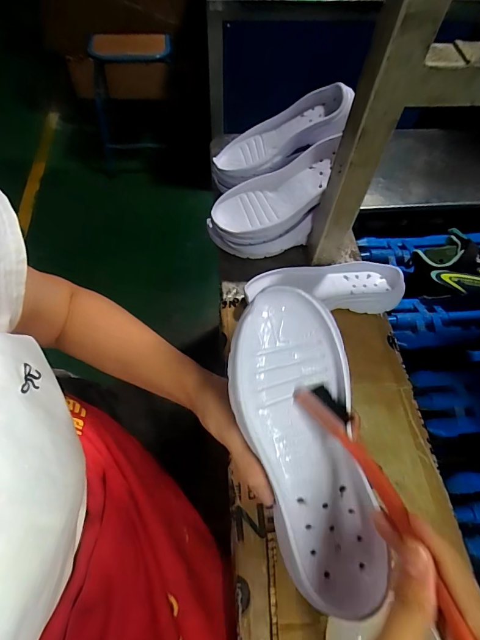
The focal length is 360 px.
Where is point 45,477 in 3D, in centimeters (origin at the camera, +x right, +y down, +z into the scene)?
(-12.9, 10.5, 23.8)

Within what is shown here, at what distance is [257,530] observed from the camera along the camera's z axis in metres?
0.390

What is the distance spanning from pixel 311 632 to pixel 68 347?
1.231 feet

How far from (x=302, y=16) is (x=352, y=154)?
1172 mm

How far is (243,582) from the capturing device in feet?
1.203

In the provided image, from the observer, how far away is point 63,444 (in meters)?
0.252

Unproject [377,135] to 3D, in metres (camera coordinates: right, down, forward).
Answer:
(0.140, -0.188, 0.363)

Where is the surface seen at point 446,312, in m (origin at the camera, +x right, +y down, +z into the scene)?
(0.349, -0.013, 0.604)

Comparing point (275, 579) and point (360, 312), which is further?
point (360, 312)

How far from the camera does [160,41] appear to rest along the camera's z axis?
168.2 centimetres

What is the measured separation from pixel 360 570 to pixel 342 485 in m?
0.060

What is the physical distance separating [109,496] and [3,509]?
0.178m

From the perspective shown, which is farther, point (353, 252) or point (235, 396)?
point (353, 252)

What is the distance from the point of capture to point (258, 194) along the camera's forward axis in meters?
0.544

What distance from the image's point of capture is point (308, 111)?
57.7 cm

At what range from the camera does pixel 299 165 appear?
510 mm

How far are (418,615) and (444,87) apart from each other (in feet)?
1.334

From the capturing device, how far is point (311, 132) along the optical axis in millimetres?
549

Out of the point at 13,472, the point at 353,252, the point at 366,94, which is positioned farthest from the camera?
the point at 353,252

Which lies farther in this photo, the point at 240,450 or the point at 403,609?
the point at 240,450

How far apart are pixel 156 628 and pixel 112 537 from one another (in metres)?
0.105

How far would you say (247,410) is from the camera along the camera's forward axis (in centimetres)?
26.5

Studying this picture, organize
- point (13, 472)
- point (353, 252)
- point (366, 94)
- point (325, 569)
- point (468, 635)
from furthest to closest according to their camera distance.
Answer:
point (353, 252)
point (366, 94)
point (325, 569)
point (13, 472)
point (468, 635)
